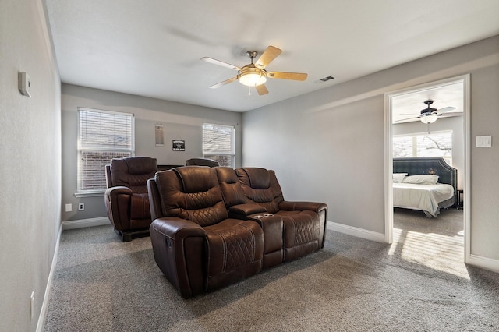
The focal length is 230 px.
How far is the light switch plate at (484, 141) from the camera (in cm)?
256.6
